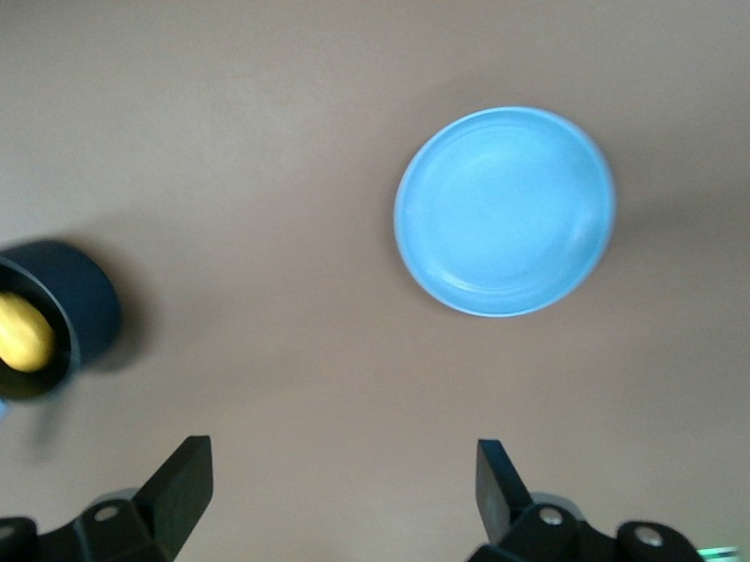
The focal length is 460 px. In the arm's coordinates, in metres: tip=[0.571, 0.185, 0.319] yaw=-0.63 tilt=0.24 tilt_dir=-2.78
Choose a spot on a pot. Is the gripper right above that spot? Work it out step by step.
Pot: at (82, 307)
Going straight down, the gripper lands at: (403, 249)
Error right in the image ≈ -0.336 m
Error up in the image ≈ -0.059 m
Image right, in the arm's axes = (cos(yaw), sin(yaw)) = (cos(-0.63), sin(-0.63)) = (0.808, -0.589)
Image up, in the arm's axes = (-sin(yaw), cos(yaw)) = (0.589, 0.808)
Move = error right · image right + error up · image up = -0.336 · (0.808, -0.589) + (-0.059) · (0.589, 0.808) = (-0.306, 0.150) m
Target = tip + move = (0.571, 0.185) + (-0.306, 0.150) = (0.265, 0.335) m
Length of the move = √((-0.306)² + 0.150²) = 0.341 m
Lined up (within 0.02 m)? 0.341 ≥ 0.02, so no
